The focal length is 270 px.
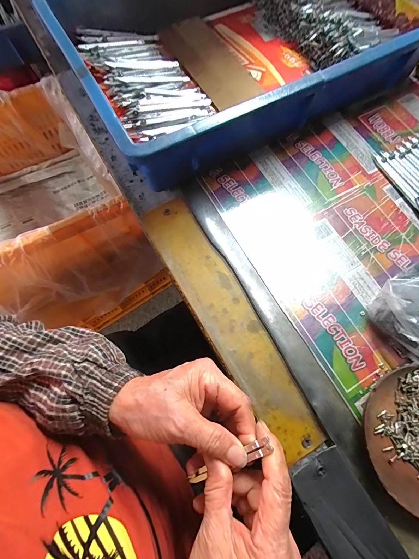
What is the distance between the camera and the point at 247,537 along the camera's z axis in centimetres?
16.9

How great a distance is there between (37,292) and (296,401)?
0.544 m

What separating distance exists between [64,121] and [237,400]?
0.697 m

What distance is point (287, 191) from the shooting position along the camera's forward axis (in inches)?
12.72

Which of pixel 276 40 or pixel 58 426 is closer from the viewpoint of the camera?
pixel 58 426

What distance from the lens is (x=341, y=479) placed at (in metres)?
0.210

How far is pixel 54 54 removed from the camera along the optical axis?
427 mm

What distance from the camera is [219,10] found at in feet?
1.344

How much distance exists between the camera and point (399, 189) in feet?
1.057

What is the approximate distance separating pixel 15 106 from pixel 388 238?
27.86 inches

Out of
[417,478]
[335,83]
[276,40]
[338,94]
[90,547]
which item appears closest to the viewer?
[90,547]

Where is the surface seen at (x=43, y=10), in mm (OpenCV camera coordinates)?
(-195, -316, 342)

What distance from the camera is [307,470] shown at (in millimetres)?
213

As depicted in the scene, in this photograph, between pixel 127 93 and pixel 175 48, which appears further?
pixel 175 48

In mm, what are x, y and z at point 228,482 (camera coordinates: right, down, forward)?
(15, 151, 193)

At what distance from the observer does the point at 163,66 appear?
37.4 cm

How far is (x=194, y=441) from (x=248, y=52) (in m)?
0.496

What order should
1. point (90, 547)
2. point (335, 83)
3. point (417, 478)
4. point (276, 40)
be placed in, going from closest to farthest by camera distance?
point (90, 547) → point (417, 478) → point (335, 83) → point (276, 40)

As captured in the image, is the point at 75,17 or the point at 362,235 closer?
the point at 362,235

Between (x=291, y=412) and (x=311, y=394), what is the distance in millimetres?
24

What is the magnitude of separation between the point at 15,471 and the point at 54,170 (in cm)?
69.9

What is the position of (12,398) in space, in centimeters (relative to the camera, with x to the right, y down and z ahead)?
(-17.9, 10.9, 24.7)

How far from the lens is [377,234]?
302mm
